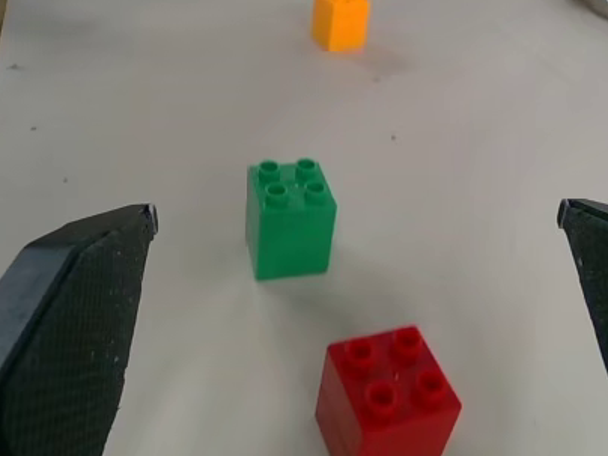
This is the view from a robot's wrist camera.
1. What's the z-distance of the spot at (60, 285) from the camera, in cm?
Around 7.1 cm.
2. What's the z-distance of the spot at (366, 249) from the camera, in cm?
Around 27.0 cm.
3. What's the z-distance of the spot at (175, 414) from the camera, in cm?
Around 20.0 cm.
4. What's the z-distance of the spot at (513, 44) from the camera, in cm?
Around 48.3 cm.
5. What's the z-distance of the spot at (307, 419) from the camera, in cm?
Around 20.4 cm.
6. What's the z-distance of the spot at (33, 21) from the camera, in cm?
Around 42.6 cm.
